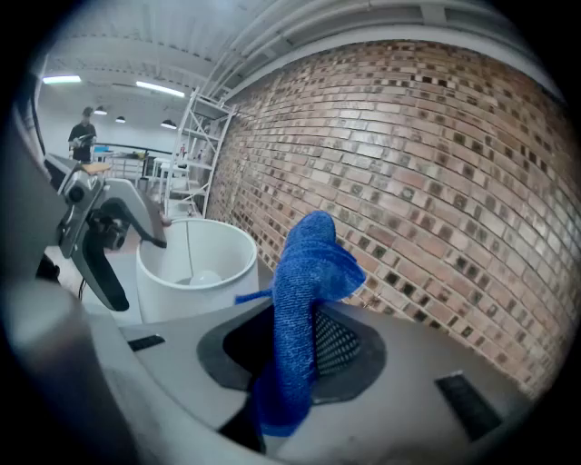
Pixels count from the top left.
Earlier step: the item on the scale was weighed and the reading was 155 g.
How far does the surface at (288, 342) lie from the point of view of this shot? Roughly 7.7 centimetres.
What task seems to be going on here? A robot seems to be handling a blue cloth, perhaps to wipe or clean something.
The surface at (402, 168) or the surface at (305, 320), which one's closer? The surface at (305, 320).
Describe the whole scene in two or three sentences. A blue cloth is bunched up in front of the camera, above a grey surface with a dark opening, and a white cylinder that looks like a lampshade is nearby. A dark, jointed robot gripper is on the left, and a brick wall fills much of the right side. In the background there is a bright workshop-like room with a white metal frame, ceiling lights and a person in dark clothing.
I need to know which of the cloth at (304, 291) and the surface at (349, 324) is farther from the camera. The cloth at (304, 291).
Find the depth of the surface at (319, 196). Roughly 67.5 centimetres.
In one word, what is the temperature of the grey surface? Unknown
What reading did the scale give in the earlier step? The scale reading was 155 g.
